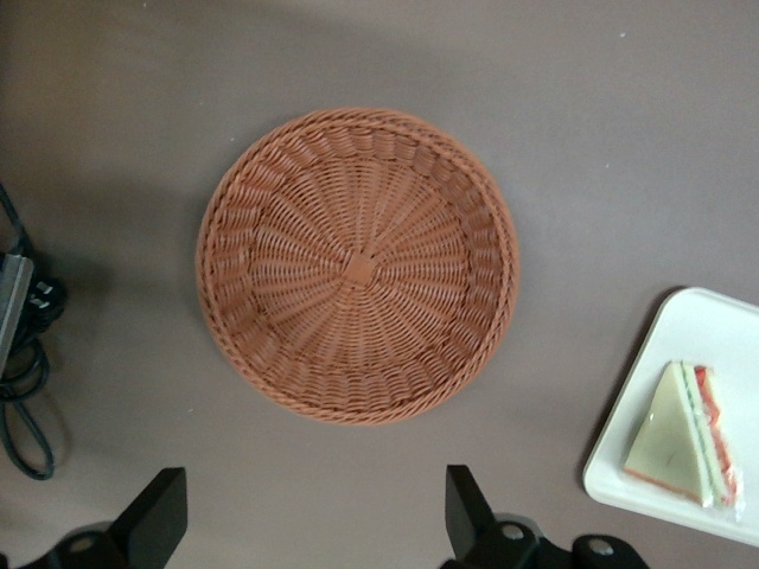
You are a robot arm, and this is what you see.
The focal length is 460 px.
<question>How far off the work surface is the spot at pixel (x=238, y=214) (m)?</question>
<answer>~0.037 m.</answer>
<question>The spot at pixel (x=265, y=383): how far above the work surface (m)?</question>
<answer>~0.051 m.</answer>
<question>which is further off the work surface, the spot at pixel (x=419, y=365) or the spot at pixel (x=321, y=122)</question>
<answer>The spot at pixel (x=321, y=122).</answer>
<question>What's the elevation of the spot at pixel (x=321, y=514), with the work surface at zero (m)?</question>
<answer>~0.000 m.</answer>
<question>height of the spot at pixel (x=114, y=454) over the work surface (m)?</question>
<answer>~0.000 m.</answer>
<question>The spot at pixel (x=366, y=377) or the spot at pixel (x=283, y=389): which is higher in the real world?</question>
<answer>The spot at pixel (x=283, y=389).</answer>
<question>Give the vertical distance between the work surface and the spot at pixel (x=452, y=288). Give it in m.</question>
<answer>~0.015 m.</answer>
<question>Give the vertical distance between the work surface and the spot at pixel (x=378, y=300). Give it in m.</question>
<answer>~0.015 m.</answer>
